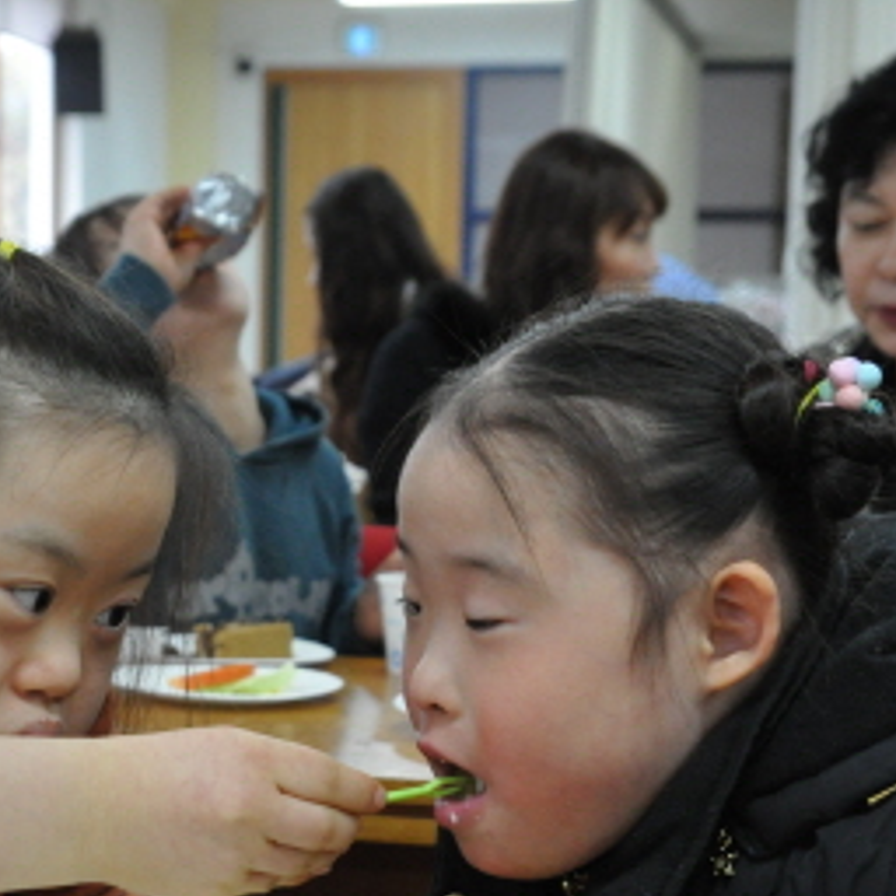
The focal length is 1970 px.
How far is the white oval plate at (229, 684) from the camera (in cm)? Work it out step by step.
Endpoints: (115, 681), (344, 686)
Real size: about 25.4 cm
Size in the image = sqrt((344 - 115)^2 + (686 - 681)^2) = 229 px
Distance = focal length * real size / size in the image = 1970 * 25.4 / 229 = 218.5 cm
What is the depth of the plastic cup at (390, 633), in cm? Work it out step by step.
Endpoints: (390, 569), (393, 680)
Real size: about 12.4 cm
Size in the image = sqrt((393 - 390)^2 + (680 - 569)^2) = 111 px
Distance = focal length * real size / size in the image = 1970 * 12.4 / 111 = 220.1 cm
